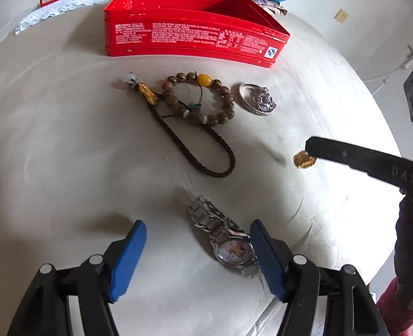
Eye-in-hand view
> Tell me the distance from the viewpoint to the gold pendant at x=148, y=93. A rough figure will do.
The camera is 16 cm from the gold pendant at x=148, y=93.
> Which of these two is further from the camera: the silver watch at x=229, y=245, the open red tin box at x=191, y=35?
The open red tin box is further.
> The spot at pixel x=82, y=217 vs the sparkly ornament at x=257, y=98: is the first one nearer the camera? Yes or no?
yes
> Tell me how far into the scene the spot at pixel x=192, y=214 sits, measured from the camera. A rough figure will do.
I'd estimate 13 cm.
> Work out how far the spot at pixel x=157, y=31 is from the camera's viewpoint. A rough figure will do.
Depth: 17 cm.
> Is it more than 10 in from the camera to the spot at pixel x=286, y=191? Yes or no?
no
